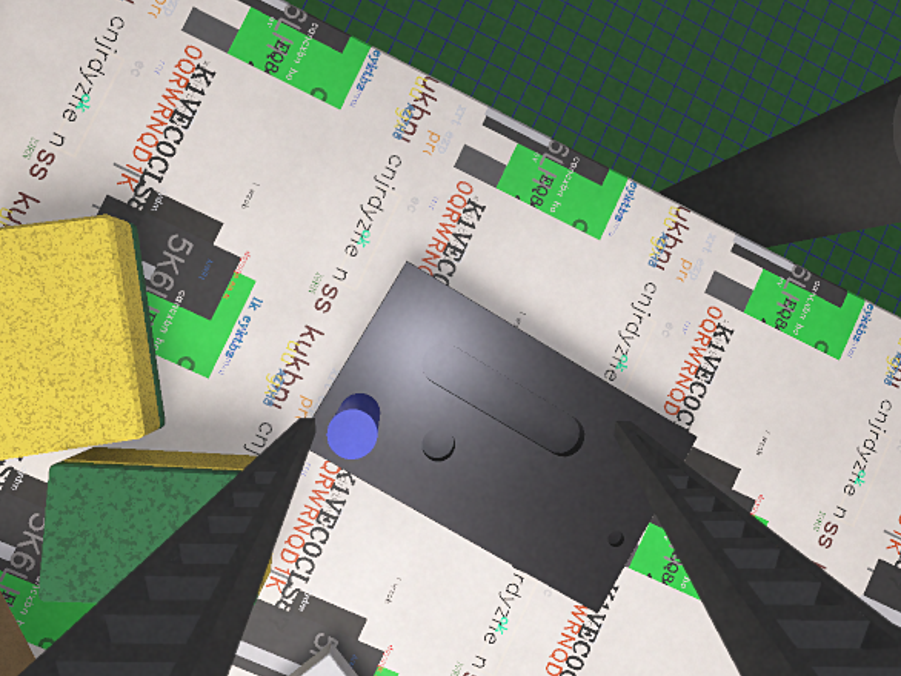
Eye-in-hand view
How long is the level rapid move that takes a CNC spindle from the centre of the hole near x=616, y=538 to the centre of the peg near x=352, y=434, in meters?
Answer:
0.157 meters
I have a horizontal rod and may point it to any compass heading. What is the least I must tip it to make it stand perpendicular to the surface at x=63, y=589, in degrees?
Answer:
90 degrees
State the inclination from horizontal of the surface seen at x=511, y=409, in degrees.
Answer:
0 degrees
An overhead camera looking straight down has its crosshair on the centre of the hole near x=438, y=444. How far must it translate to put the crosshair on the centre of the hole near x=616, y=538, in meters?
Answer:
0.112 meters
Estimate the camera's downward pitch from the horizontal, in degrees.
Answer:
83 degrees
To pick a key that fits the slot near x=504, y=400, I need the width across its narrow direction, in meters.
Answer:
0.023 meters
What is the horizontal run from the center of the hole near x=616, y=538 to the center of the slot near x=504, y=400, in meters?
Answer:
0.099 meters
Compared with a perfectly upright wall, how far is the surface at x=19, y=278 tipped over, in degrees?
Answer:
90 degrees
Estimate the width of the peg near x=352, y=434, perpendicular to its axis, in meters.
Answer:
0.022 meters
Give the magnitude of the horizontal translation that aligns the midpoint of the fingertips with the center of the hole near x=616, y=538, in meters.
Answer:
0.135 meters
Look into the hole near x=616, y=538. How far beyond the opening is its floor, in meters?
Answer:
0.004 meters
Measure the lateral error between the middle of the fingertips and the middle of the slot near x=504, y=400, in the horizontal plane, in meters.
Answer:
0.040 meters
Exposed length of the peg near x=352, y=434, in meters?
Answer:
0.050 meters
